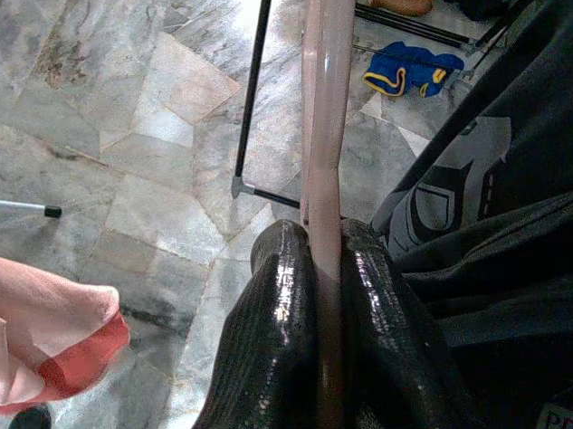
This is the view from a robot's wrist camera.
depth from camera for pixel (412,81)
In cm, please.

That's 111 cm.

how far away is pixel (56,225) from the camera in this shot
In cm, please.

It's about 83 cm away.

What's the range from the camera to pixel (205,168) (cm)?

Pixel (205,168) sits about 93 cm away.

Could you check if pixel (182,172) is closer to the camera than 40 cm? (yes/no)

No

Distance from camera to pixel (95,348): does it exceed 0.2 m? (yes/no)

Yes

